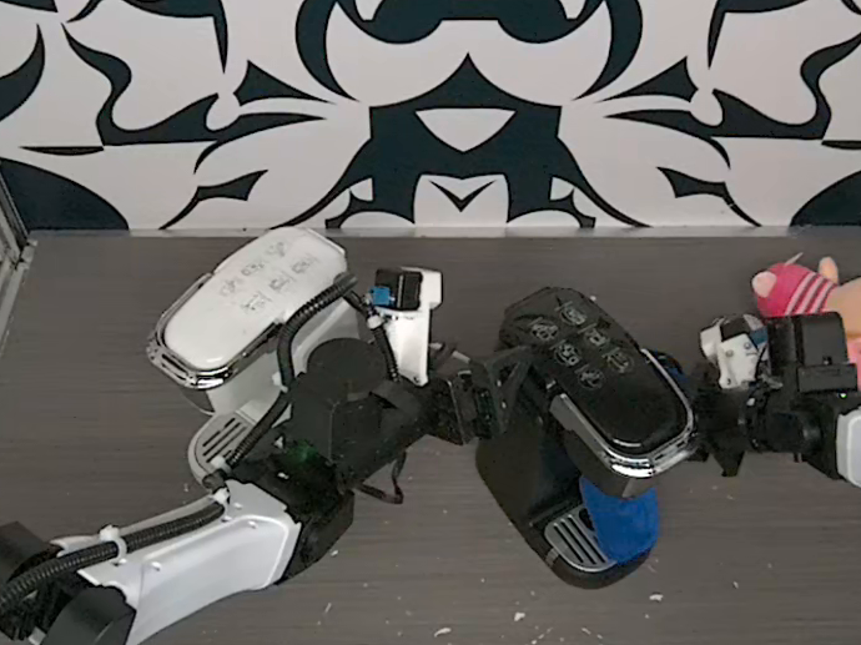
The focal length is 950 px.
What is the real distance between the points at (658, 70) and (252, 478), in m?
0.705
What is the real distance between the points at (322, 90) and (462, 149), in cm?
18.5
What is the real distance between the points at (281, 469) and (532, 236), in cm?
66.3
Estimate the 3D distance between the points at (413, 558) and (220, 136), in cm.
56.1
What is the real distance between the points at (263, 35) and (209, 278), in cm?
33.3
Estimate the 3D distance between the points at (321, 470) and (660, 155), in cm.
69.3
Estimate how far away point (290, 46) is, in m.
1.054
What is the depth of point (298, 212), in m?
1.242
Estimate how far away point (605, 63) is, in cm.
108.1
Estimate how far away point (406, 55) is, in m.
1.070
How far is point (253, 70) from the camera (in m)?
1.080
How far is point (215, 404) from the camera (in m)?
0.853
